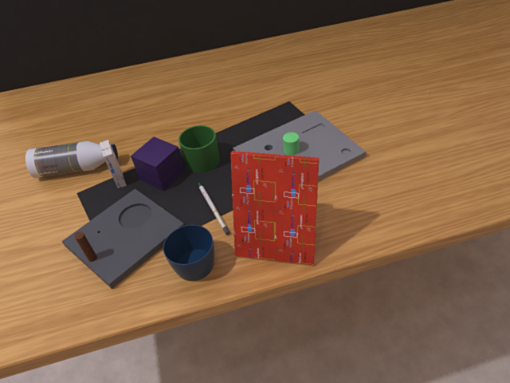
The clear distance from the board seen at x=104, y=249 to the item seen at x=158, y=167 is 1.1 inches.
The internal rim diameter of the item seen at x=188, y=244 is 2.8 inches.
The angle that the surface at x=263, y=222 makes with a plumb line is 21 degrees.
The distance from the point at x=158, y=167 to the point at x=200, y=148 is 3.1 inches.
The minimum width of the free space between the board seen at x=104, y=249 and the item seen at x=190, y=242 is 1.3 inches.
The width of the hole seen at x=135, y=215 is 2.2 inches.
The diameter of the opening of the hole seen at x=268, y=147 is 0.6 inches.
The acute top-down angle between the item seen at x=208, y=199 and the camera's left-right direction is 65 degrees.
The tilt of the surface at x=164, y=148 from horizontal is 0 degrees.
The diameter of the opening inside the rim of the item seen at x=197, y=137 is 2.4 inches.
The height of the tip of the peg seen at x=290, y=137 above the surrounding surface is 1.2 inches.
